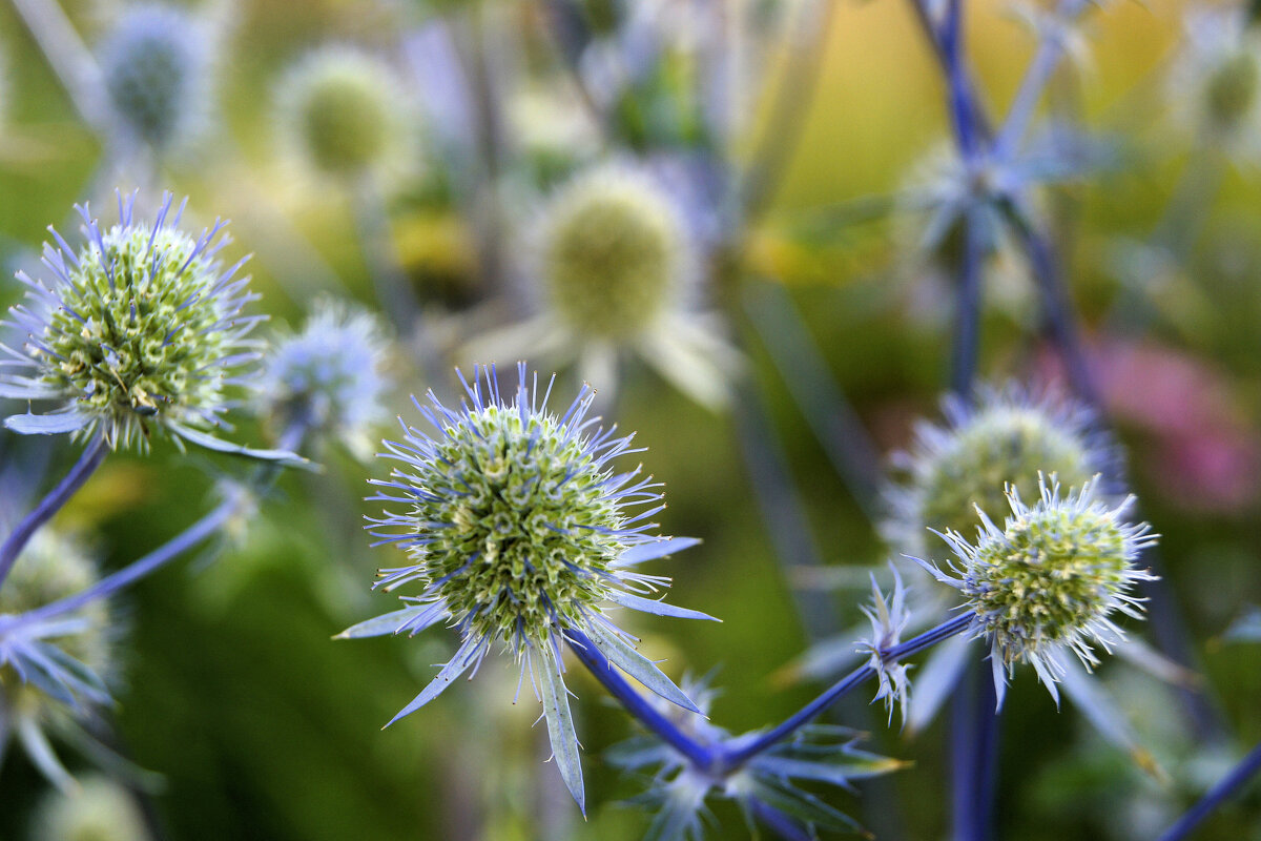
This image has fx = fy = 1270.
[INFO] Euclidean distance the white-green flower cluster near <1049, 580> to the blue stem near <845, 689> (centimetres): 1.7
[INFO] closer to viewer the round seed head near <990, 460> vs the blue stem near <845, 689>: blue stem
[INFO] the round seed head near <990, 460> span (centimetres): 2.2
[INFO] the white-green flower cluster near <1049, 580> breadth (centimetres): 1.5
